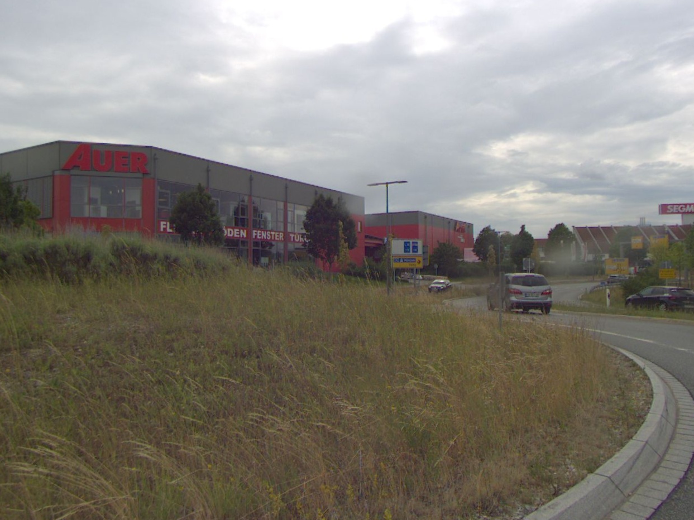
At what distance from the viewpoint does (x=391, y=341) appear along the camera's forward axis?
746 cm

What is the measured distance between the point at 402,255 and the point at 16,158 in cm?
3615

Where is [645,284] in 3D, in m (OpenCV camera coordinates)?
(25.04, 1.93, 48.73)

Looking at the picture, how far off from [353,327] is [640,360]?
4.01 metres

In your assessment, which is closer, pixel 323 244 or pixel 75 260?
pixel 75 260

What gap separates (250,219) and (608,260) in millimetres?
48061

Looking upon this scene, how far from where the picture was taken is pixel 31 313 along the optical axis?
5.84 meters

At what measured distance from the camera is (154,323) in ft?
19.8

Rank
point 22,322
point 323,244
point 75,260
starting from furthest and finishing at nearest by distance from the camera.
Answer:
point 323,244 > point 75,260 > point 22,322

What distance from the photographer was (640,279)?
48.2 metres

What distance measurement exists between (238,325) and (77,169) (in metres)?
43.4

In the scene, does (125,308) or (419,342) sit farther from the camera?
(419,342)

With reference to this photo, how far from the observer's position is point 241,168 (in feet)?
187

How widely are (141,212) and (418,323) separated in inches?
1619

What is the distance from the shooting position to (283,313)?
7.49 m

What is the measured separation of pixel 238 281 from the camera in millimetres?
11112

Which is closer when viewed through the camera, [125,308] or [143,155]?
[125,308]

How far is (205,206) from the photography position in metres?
43.1

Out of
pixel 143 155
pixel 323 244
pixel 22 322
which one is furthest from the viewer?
pixel 323 244

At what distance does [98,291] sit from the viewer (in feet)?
24.8

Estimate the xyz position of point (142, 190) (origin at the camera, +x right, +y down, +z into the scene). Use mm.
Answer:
(-17606, -5717, 45777)

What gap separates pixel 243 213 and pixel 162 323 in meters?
52.6

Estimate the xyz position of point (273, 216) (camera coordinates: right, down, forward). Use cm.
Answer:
(-847, -475, 6243)
